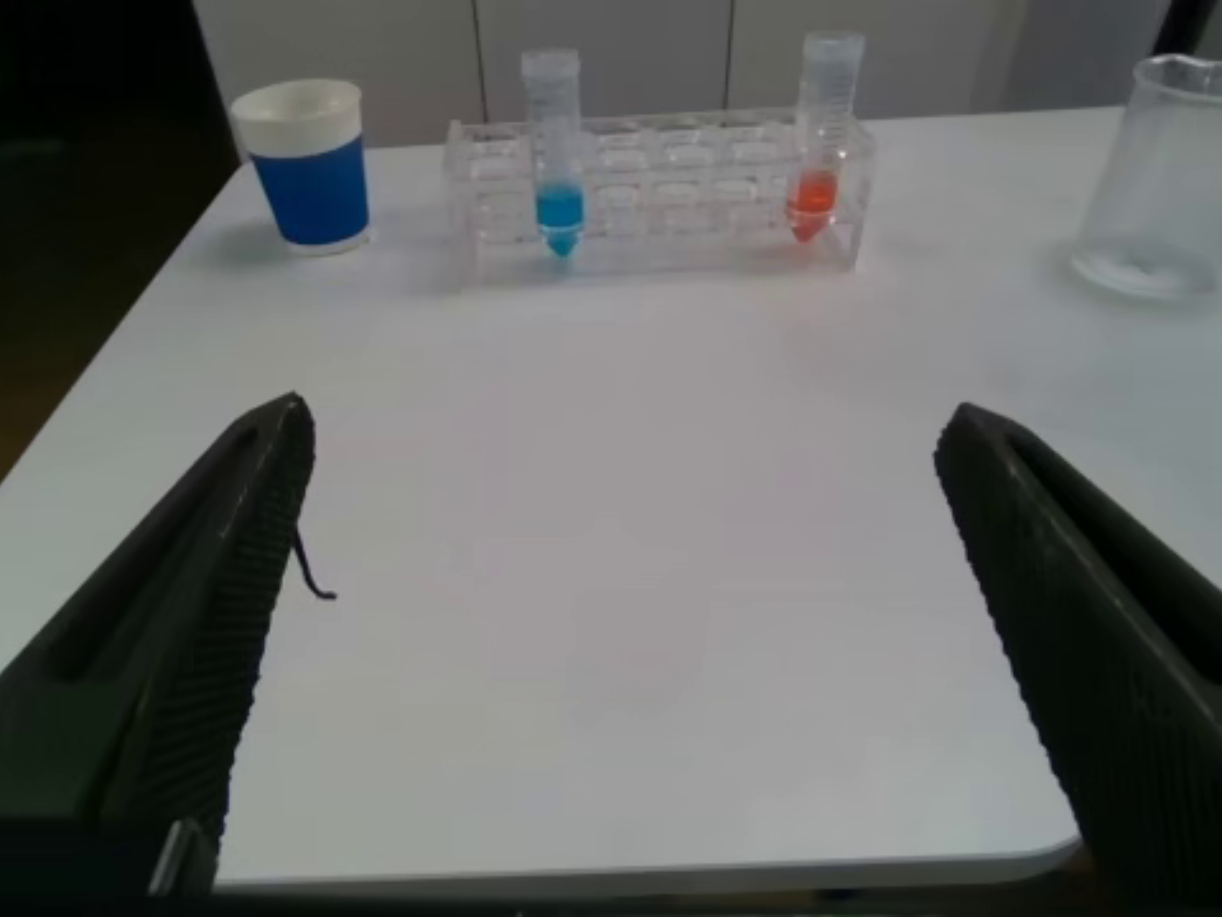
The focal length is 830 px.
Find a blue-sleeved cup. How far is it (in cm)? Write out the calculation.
Position in the image: (299, 128)
Edges: (295, 83), (306, 253)
Span in the image = √((306 - 295)² + (253 - 83)²) = 170 px
Actual span ≈ 10.6 cm
Depth = focal length × actual span / span in the image = 830 × 10.6 / 170 = 51.8 cm
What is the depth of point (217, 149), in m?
2.82
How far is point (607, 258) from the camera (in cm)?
49.2
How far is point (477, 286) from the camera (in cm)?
49.4
